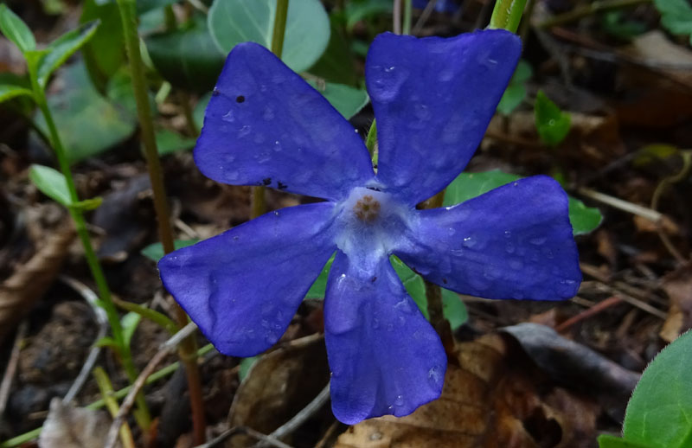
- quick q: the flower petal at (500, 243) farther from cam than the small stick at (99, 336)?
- no
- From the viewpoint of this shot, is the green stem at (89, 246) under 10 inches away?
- yes
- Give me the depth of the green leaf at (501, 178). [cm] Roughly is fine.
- 12 centimeters
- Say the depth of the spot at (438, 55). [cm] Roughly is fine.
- 9 centimeters
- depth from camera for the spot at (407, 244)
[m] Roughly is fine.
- 0.11 meters
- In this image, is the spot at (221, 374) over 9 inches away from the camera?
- no
